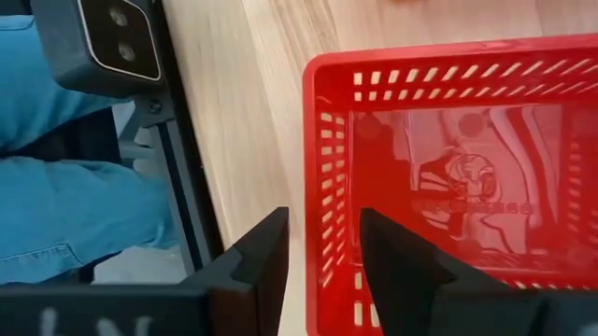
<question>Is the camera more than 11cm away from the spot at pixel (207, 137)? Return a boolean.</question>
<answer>true</answer>
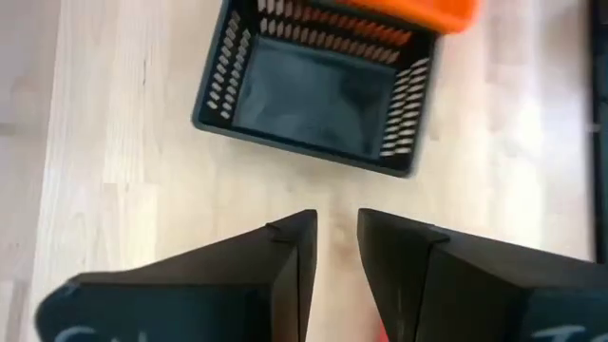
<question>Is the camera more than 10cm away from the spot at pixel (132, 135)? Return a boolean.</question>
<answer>true</answer>
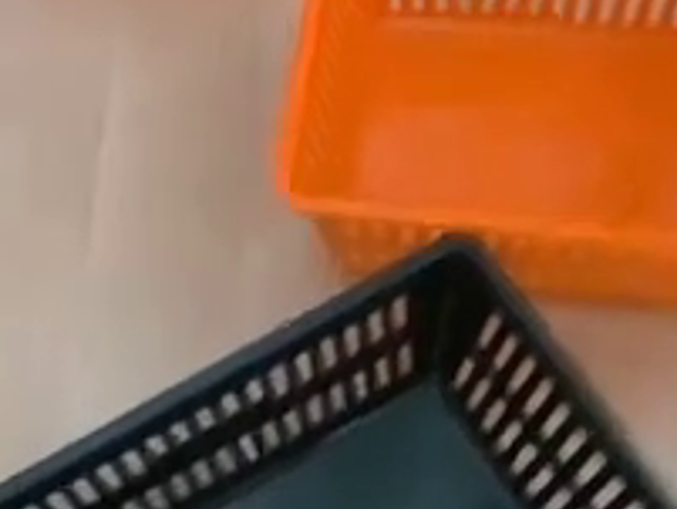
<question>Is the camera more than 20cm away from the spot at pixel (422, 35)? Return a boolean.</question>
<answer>true</answer>
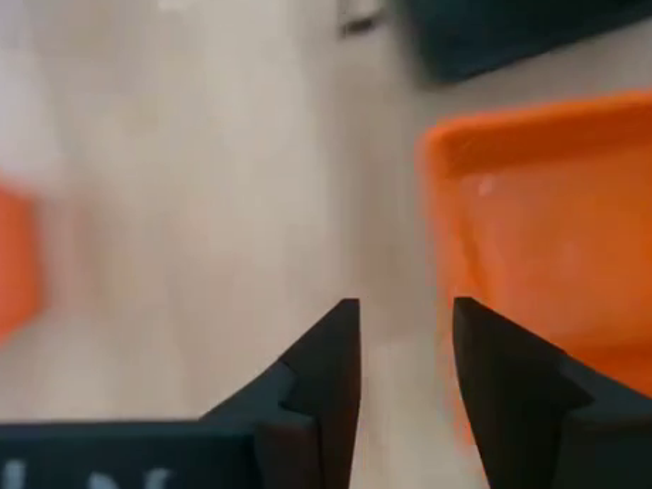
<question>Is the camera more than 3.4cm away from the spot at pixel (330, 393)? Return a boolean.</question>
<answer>true</answer>
